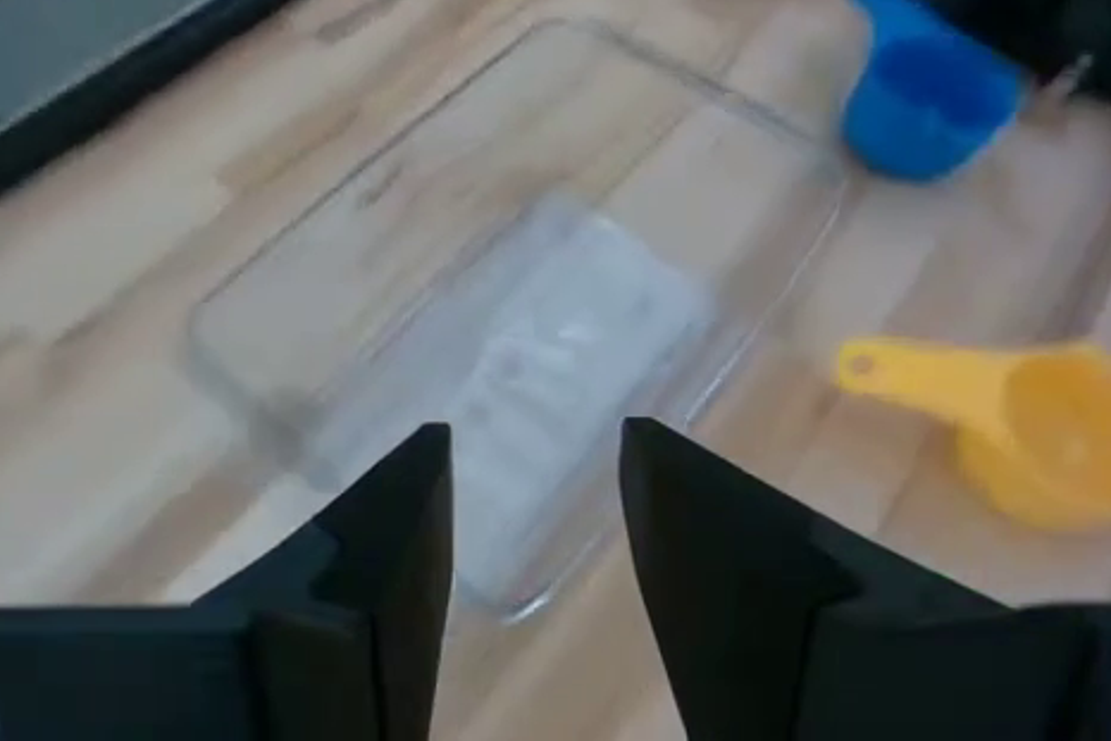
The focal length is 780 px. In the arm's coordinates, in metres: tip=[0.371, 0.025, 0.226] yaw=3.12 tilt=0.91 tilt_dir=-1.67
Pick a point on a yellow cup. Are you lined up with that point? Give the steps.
Yellow cup: pixel (1081, 456)
Going straight down, the gripper lands at: (439, 674)
Gap right in the picture ≈ 0.292 m
Gap up in the picture ≈ 0.089 m
Picture right, in the arm's axes = (cos(yaw), sin(yaw)) = (cos(3.12), sin(3.12)) = (-1.000, 0.022)
Picture up, in the arm's axes = (-sin(yaw), cos(yaw)) = (-0.022, -1.000)
Move = gap right × picture right + gap up × picture up = 0.292 × (-1.000, 0.022) + 0.089 × (-0.022, -1.000) = (-0.294, -0.083) m
Target = tip + move = (0.371, 0.025) + (-0.294, -0.083) = (0.077, -0.058) m
Distance to move = √((-0.294)² + (-0.083)²) = 0.305 m
Lined up (within 0.02 m)? 0.305 ≥ 0.02, so no
